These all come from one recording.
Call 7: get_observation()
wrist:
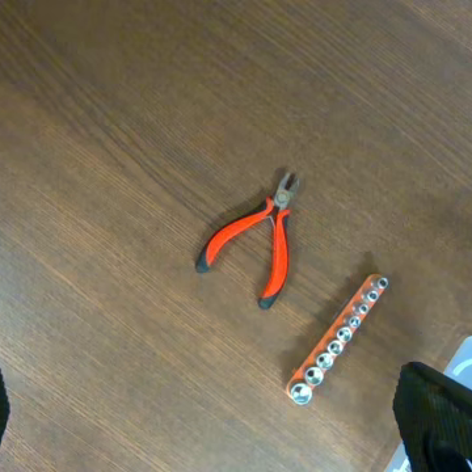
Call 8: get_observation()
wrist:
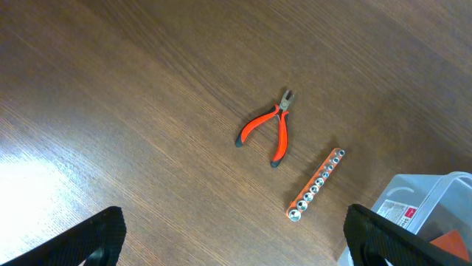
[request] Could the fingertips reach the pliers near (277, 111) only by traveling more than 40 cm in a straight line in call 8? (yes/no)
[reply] no
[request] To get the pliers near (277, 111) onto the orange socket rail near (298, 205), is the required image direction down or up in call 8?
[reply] down
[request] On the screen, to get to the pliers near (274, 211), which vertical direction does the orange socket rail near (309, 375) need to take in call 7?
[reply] up
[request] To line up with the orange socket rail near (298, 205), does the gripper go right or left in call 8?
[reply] right
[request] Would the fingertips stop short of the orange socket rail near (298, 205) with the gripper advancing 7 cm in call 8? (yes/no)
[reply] yes
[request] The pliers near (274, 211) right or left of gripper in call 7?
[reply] right
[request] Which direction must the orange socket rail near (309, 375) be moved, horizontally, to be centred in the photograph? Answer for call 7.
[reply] left
